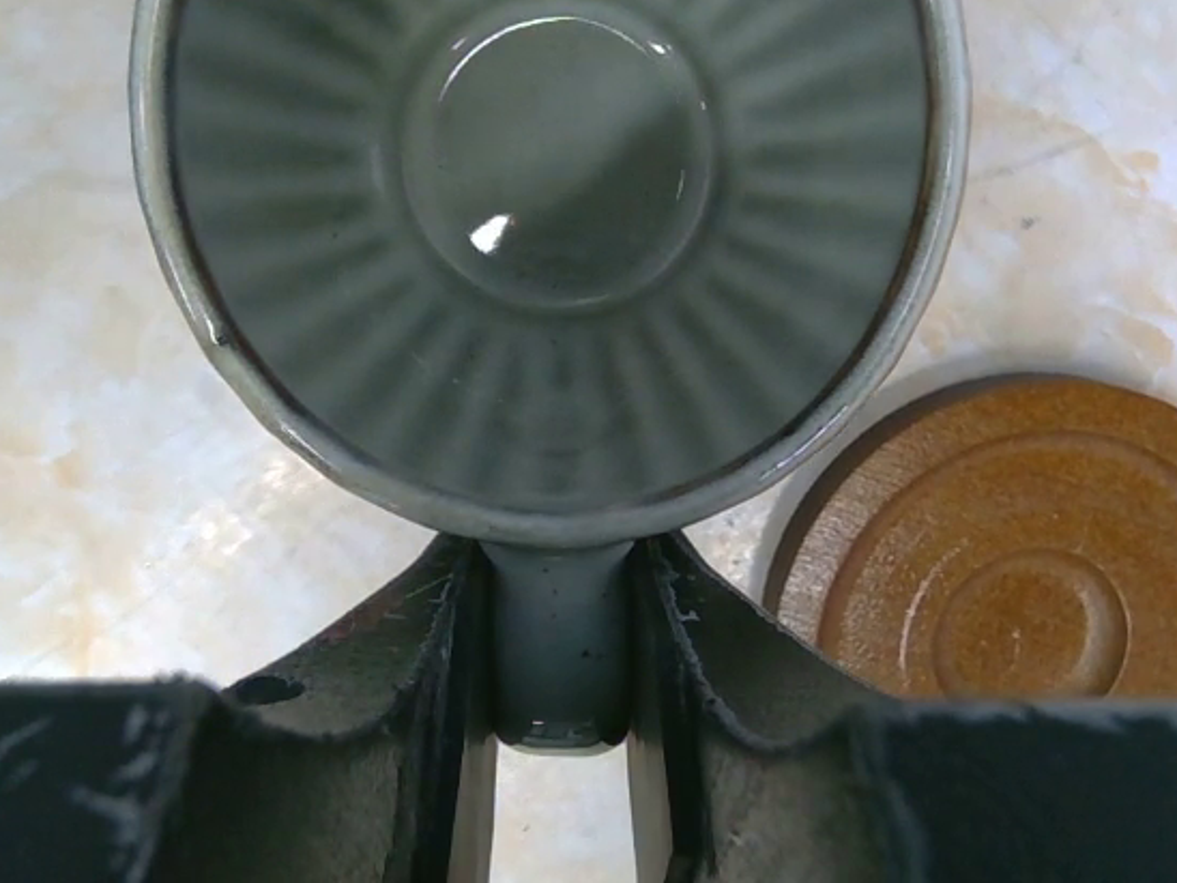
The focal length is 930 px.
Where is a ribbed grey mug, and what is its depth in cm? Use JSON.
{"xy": [548, 89], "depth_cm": 14.6}
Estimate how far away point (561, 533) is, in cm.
10.3
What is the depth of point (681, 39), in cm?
14.2
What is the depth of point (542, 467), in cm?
11.9
